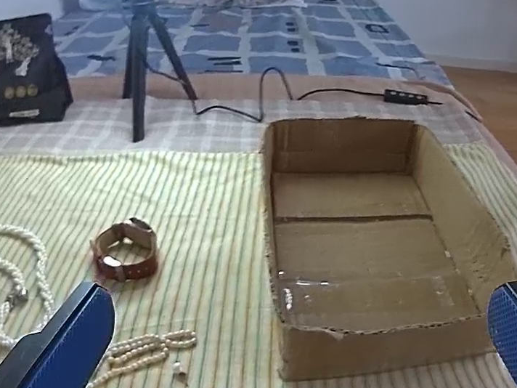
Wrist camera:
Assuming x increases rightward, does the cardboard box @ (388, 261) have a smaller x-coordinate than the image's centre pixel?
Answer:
no
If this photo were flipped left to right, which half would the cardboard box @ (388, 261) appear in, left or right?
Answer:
left
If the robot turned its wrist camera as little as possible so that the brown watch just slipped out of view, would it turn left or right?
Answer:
right
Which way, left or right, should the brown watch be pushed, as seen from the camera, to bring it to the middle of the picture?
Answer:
right
